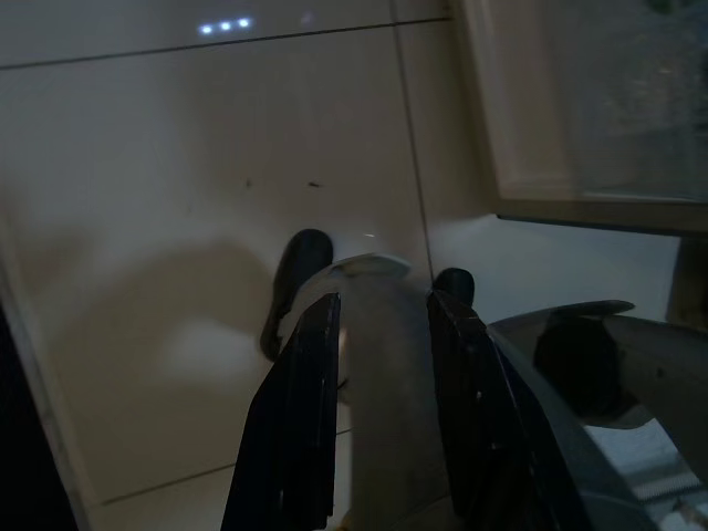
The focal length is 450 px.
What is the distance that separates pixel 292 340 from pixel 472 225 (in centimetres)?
61.3

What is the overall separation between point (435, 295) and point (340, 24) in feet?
1.928

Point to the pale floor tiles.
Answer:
[167, 166]

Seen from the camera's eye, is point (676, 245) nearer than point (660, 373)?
No

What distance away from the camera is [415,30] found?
621 millimetres

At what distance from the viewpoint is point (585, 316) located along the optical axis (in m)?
0.374

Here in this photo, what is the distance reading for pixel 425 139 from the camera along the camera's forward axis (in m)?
0.639

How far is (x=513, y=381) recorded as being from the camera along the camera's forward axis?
81mm

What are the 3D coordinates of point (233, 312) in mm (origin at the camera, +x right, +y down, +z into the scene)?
(-166, 64, 604)

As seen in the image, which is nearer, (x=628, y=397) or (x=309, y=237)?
(x=628, y=397)

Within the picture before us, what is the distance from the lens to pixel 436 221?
65.7 cm

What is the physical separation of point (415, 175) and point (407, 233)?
84mm

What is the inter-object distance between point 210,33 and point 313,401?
60.5 cm

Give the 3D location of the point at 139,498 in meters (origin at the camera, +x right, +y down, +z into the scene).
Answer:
(-0.295, 0.316, 0.606)

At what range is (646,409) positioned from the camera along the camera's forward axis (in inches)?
12.60

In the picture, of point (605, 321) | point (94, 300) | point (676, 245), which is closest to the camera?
point (605, 321)

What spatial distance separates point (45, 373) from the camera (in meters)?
0.560

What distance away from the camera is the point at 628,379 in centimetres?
32.5
